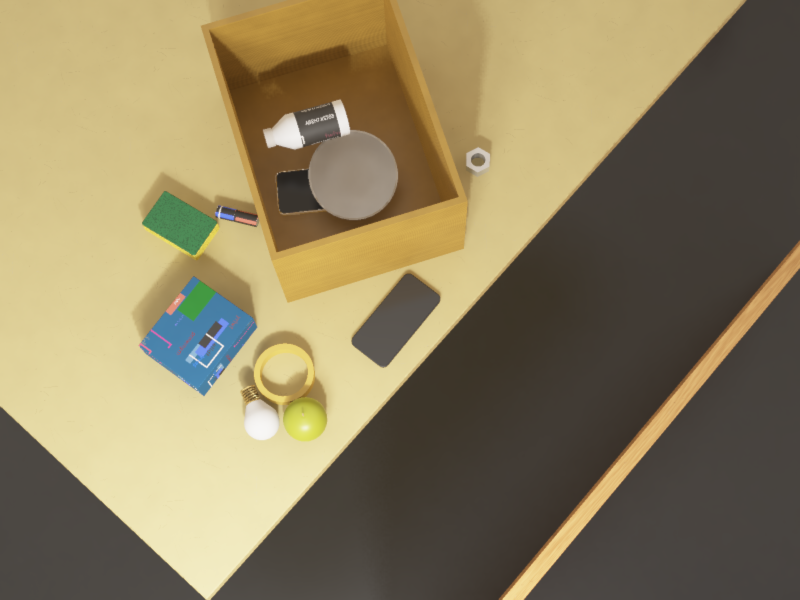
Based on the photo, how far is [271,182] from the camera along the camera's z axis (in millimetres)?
2140

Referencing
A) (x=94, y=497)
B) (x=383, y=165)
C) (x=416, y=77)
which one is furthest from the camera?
(x=94, y=497)

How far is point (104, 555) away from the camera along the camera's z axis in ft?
9.535

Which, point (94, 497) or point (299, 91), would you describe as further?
point (94, 497)

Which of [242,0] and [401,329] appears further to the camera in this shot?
[242,0]

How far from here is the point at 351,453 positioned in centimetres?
295.9

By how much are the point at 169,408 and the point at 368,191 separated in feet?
1.563

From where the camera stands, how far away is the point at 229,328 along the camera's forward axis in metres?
2.013

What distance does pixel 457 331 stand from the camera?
9.955 ft

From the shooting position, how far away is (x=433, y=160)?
6.751 feet

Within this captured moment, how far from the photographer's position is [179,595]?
2878 mm

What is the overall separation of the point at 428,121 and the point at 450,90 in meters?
0.229

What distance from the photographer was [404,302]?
207.1 centimetres

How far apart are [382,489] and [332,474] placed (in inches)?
4.71

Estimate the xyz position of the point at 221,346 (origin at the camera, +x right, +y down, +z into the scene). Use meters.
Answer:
(-0.278, 0.072, 2.005)

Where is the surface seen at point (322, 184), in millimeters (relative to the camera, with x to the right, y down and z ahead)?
(-127, -189, 2103)

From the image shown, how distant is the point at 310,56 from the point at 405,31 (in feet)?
0.814
